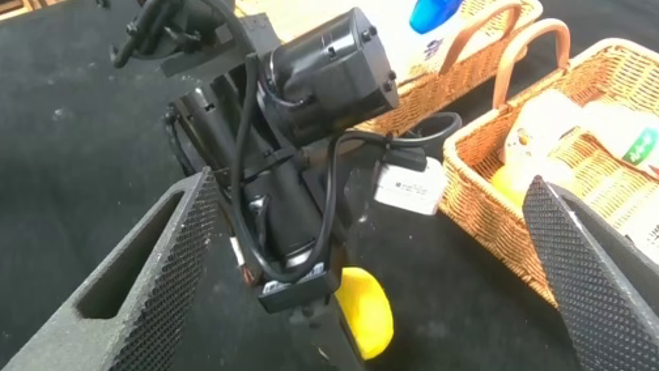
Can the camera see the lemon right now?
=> yep
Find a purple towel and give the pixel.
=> I don't see the purple towel anywhere in the frame.
